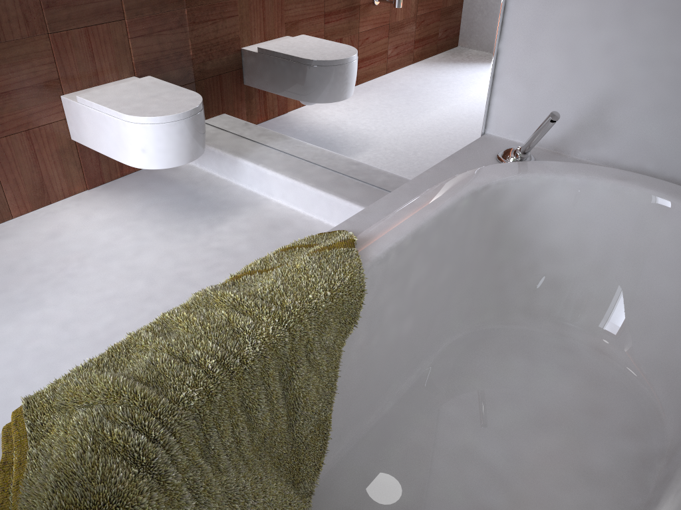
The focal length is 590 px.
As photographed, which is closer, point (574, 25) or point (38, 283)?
point (574, 25)

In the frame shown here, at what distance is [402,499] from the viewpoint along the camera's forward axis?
1.22 m

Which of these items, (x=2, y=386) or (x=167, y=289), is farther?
(x=167, y=289)

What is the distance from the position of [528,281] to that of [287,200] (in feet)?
3.51

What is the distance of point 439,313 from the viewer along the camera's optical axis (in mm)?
1562

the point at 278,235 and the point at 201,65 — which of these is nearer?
the point at 278,235

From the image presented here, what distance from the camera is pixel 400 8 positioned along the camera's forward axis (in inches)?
73.8

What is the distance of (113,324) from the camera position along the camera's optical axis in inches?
69.9

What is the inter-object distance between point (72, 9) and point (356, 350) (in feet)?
5.72

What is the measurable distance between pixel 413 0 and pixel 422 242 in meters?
0.90

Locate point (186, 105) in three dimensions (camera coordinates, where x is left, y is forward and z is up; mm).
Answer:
(548, 2099, 531)

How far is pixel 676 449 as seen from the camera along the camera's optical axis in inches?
51.1

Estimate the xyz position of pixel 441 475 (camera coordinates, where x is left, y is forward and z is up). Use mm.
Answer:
(-218, 1274, -476)

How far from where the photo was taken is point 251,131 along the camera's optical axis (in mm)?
2595

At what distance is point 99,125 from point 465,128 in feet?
4.29

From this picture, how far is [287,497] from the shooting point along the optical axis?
1.07m

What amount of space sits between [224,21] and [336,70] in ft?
1.97

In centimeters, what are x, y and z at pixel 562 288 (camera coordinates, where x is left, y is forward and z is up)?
(-63, 166, -9)

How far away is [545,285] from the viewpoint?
5.50 ft

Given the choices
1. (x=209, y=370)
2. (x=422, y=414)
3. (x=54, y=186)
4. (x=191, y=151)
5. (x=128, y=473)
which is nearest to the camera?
(x=128, y=473)

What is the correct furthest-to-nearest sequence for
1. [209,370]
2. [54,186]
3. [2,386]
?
[54,186] → [2,386] → [209,370]

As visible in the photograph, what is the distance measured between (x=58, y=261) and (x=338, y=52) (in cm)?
123

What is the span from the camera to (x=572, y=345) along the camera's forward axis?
162 centimetres
